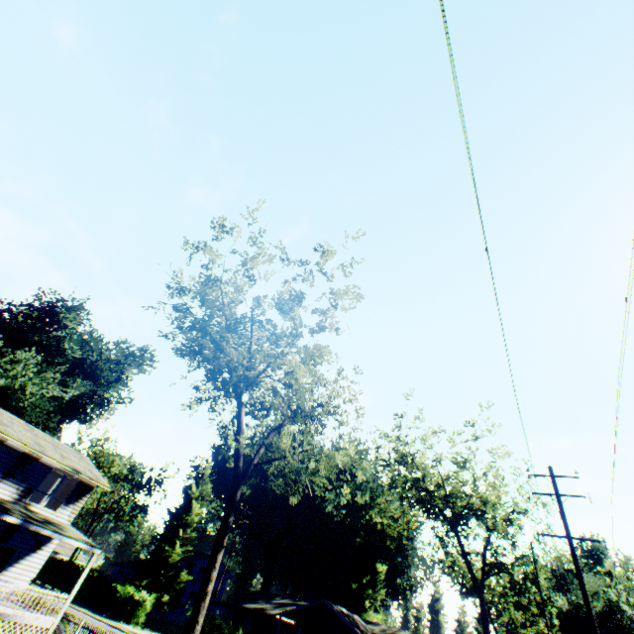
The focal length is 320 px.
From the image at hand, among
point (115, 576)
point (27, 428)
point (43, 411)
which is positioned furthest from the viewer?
point (115, 576)

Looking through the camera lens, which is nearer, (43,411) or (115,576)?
(43,411)

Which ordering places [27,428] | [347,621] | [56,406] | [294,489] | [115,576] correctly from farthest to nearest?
[115,576] → [56,406] → [347,621] → [27,428] → [294,489]

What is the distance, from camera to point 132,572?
5488 cm

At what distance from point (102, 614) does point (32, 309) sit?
38738 mm

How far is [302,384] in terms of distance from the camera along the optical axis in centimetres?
2178

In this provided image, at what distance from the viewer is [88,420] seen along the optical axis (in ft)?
132

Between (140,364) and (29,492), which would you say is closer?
(29,492)

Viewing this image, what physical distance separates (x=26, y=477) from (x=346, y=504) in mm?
48725

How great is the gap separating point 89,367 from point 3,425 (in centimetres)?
2016

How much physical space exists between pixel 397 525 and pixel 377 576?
27.9ft

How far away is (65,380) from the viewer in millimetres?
40625

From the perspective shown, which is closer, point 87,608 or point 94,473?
point 94,473

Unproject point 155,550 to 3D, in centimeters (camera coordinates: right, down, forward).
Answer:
(-2160, 3112, 4228)

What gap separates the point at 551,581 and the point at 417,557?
3293 cm

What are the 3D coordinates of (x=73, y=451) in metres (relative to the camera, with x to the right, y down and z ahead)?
(-21.13, 11.66, 27.55)

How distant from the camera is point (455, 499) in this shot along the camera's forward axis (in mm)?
35250

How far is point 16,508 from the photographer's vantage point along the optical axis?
1881 cm

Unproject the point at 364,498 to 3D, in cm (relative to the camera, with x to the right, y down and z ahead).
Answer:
(832, 3213, 5603)

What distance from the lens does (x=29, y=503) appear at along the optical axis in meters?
21.3

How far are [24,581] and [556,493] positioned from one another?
104 ft

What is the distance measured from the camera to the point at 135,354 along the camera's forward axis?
43.7 metres

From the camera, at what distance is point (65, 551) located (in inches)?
2576
